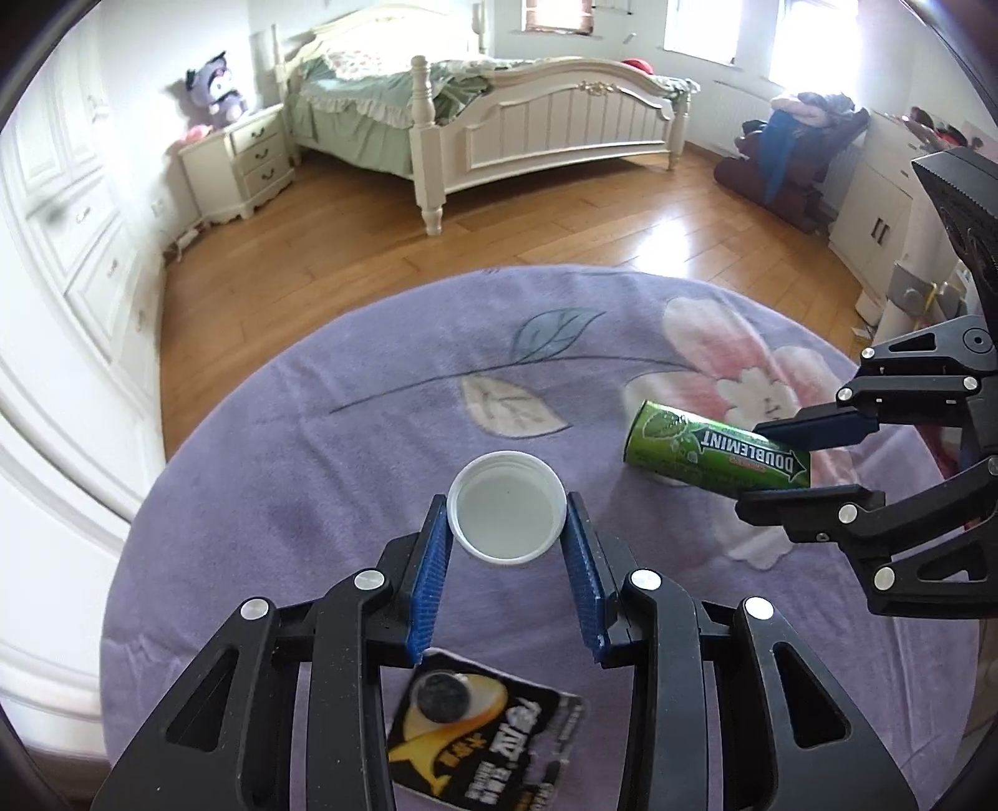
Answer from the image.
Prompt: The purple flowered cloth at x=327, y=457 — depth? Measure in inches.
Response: 6.1 in

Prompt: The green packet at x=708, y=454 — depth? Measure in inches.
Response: 4.8 in

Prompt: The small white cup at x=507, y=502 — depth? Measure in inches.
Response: 4.4 in

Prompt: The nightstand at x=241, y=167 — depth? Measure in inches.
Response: 56.2 in

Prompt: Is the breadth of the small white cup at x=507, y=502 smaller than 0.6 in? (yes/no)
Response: no

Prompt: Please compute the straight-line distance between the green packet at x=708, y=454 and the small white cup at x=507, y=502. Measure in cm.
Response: 7.4 cm

